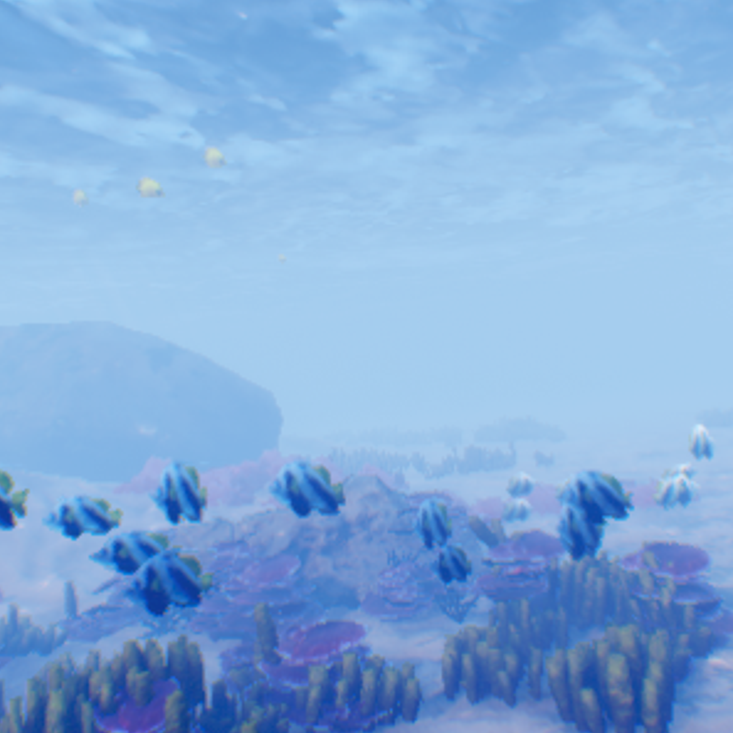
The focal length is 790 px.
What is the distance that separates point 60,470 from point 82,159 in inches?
460

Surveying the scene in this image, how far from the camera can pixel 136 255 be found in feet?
166

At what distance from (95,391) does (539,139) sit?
20041 mm

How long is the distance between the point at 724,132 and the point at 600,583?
2975 cm

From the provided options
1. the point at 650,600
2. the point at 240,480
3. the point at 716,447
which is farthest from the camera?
the point at 716,447

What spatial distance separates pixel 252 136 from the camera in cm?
2857

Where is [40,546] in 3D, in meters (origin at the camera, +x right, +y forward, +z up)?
(-6.65, 16.69, -3.56)

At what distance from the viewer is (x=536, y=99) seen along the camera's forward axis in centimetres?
2715

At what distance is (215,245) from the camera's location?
49632 mm

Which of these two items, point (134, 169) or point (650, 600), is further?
point (134, 169)

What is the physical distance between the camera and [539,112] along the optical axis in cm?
2856

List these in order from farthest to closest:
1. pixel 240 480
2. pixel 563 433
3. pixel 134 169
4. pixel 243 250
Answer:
pixel 243 250, pixel 563 433, pixel 134 169, pixel 240 480

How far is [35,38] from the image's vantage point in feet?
63.0

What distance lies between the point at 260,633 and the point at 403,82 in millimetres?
19853

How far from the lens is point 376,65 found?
22.8m

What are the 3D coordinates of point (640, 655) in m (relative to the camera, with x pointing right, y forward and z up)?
(2.63, 7.89, -2.70)

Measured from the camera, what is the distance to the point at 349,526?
1346cm

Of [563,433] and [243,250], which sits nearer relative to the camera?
[563,433]

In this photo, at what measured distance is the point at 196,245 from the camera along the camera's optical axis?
161 ft

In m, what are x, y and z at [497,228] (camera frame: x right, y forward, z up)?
(8.83, 52.41, 9.58)

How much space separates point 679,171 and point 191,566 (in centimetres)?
3969

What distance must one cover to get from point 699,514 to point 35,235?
36816 millimetres
